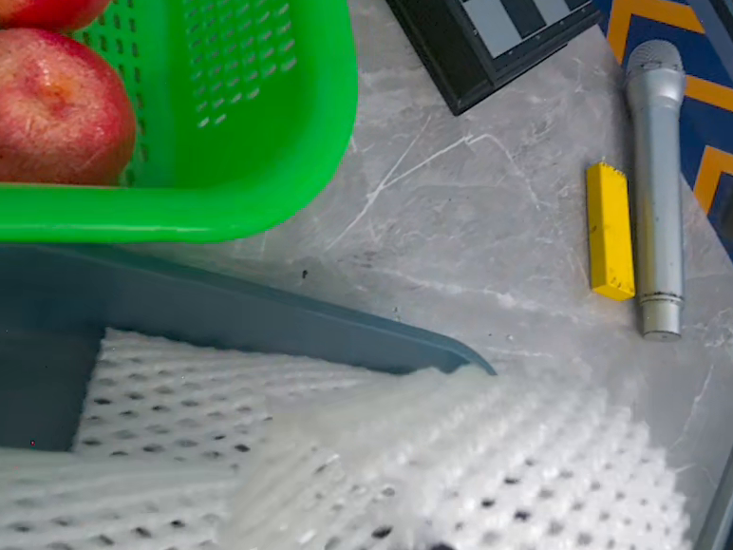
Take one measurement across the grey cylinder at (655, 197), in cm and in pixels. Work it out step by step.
True span ≈ 22.7 cm
Edge pixels: (655, 40), (655, 338)
Apparent span = 338 - 40 = 298 px
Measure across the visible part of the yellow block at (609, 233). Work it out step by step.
True span ≈ 9.4 cm
Edge pixels: (605, 163), (614, 299)
Apparent span = √((614 - 605)² + (299 - 163)²) = 136 px
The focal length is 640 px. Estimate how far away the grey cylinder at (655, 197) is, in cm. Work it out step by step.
Distance from the camera = focal length × true span / apparent span = 640 × 22.7 / 298 = 48.8 cm
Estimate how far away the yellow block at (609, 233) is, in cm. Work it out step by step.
Distance from the camera = focal length × true span / apparent span = 640 × 9.4 / 136 = 44.2 cm
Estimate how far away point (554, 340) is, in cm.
39.8
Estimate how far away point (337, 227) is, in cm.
32.7
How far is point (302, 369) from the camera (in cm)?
25.7
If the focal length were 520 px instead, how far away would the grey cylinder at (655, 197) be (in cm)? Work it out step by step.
Distance from the camera = focal length × true span / apparent span = 520 × 22.7 / 298 = 39.6 cm
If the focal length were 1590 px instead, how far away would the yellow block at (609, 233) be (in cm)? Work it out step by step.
Distance from the camera = focal length × true span / apparent span = 1590 × 9.4 / 136 = 109.9 cm
